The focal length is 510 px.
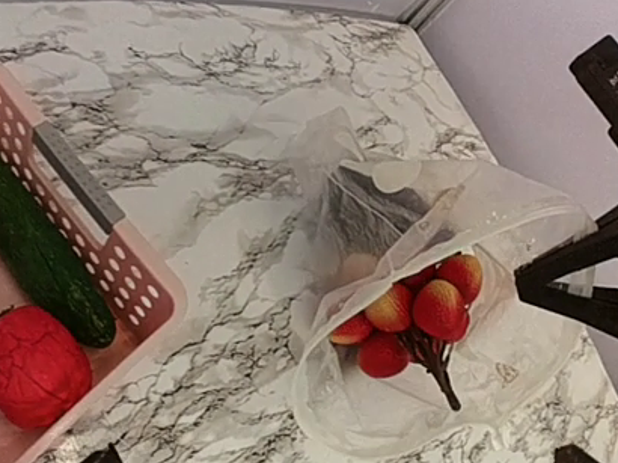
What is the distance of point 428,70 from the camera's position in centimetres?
69.8

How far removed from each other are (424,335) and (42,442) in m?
0.251

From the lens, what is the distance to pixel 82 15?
42.8cm

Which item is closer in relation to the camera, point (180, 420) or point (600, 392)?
point (180, 420)

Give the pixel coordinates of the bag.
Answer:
[502,359]

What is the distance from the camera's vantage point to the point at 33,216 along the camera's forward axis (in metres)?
0.287

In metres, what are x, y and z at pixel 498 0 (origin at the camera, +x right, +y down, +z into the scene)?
(0.276, -0.338, 0.659)

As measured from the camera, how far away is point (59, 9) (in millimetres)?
418

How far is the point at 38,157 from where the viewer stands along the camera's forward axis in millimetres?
290

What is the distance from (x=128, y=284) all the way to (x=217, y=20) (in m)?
0.349

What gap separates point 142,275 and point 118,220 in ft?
0.109

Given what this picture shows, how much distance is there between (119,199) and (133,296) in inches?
4.12

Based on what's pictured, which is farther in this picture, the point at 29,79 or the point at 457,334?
the point at 29,79

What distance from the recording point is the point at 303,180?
1.552 feet

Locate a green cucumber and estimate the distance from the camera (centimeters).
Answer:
[35, 242], 28.0 centimeters

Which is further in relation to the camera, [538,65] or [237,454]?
[538,65]

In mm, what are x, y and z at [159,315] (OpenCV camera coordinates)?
(-87, 49, 285)

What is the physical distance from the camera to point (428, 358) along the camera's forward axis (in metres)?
0.350

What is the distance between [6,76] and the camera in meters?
0.272
